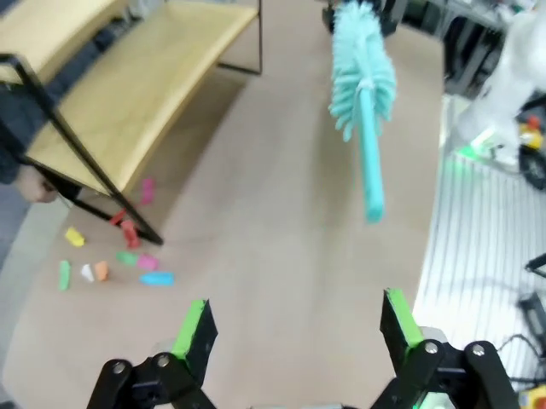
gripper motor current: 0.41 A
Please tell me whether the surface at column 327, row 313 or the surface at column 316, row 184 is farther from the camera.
surface at column 316, row 184
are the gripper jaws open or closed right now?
The jaws are open.
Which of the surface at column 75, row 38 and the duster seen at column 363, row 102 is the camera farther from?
duster seen at column 363, row 102
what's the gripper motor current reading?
0.41 A
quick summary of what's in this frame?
A gripper with green-tipped fingers is over a brown tabletop with a teal duster, a wooden shelf with a black frame and some small colourful pieces scattered on it.
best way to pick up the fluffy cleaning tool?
grip it by the handle
